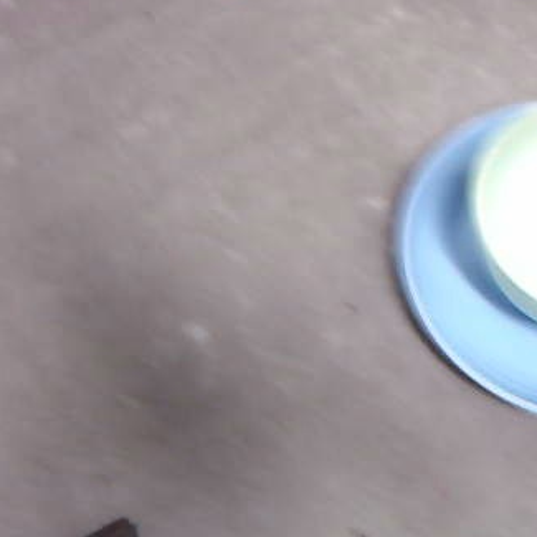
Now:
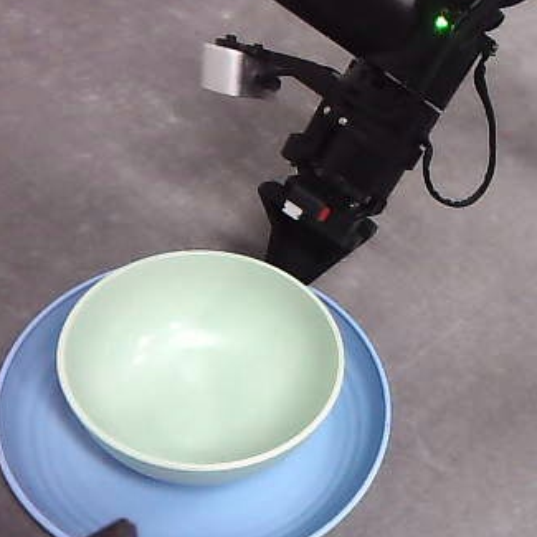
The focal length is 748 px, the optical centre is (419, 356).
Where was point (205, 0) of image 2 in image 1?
out of view
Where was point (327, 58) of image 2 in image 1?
out of view
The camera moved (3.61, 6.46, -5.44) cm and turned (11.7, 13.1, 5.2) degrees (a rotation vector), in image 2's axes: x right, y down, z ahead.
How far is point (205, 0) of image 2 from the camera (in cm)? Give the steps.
Match in image 1: out of view, so can't triangulate
Estimated depth ≈ 67.1 cm
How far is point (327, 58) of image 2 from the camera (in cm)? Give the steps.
Match in image 1: out of view, so can't triangulate
Estimated depth ≈ 66.1 cm
